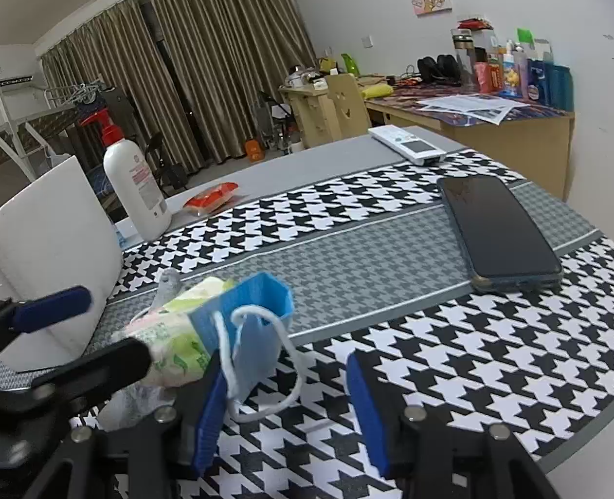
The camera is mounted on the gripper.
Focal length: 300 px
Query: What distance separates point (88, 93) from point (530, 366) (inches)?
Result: 135.6 in
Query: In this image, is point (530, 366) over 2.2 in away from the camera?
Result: yes
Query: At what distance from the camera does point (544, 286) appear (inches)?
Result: 6.3 in
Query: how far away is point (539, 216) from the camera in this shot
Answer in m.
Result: 0.223 m
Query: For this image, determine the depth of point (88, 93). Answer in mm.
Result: 2089 mm
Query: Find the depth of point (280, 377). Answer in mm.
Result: 163 mm
